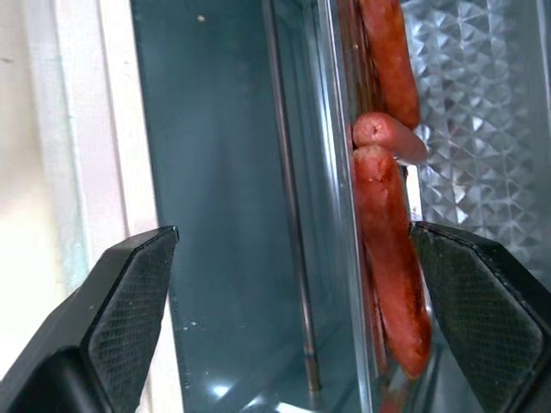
The distance between the camera and the spot at pixel (523, 138) comes out to 187 millimeters.
The distance from the camera to the spot at pixel (504, 168) is 195 millimeters.
The actual distance between the spot at pixel (155, 261) and the spot at pixel (102, 199) is close to 29 millimeters.
Looking at the spot at pixel (463, 286) and the spot at pixel (102, 199), the one further back is the spot at pixel (102, 199).
The range from the camera to the spot at pixel (131, 190) is 103 millimeters.
